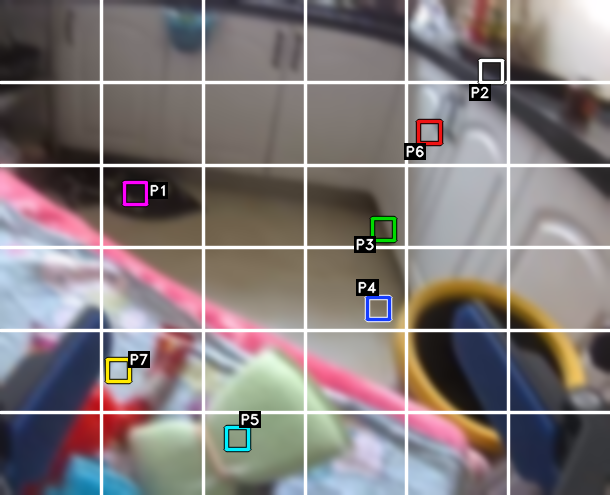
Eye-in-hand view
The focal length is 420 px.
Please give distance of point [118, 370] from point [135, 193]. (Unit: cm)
About 127.6 cm
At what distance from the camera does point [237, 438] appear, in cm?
About 22.2 cm
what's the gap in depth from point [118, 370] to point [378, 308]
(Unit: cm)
About 98.6 cm
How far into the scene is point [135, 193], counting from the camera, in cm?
About 144.4 cm
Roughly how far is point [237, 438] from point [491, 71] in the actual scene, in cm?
About 98.9 cm
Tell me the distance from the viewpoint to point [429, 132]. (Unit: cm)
About 115.9 cm
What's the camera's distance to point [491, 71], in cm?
About 89.4 cm
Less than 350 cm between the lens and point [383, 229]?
Yes
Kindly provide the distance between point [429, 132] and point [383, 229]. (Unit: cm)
About 54.4 cm
